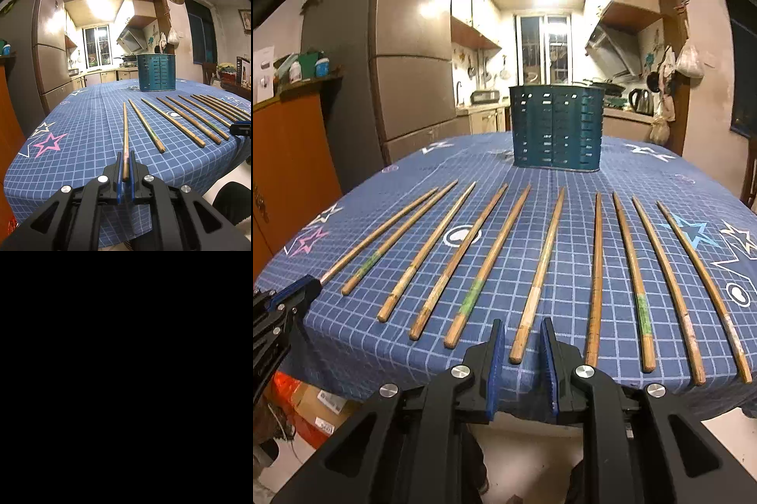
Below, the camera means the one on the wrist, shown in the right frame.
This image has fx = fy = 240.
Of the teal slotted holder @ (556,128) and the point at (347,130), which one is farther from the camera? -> The more distant is the point at (347,130).
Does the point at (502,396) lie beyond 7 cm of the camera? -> yes
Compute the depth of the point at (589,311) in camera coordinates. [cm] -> Depth: 13.7 cm.
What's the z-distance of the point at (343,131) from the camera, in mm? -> It's 727 mm away.
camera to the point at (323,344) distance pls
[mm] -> About 146 mm.
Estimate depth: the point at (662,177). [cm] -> Around 34.1 cm.
